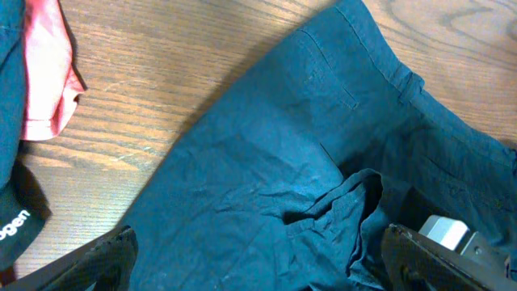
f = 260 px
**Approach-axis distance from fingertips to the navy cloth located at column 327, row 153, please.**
Around 19.5 cm forward.

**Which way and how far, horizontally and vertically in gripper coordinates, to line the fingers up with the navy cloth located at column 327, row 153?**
It's 7.7 cm to the right and 6.8 cm down in the gripper's frame.

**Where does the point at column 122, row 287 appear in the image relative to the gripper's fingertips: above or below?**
In the image, the point at column 122, row 287 is below the gripper's fingertips.

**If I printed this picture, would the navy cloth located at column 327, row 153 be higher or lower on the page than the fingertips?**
The navy cloth located at column 327, row 153 is higher in the picture.

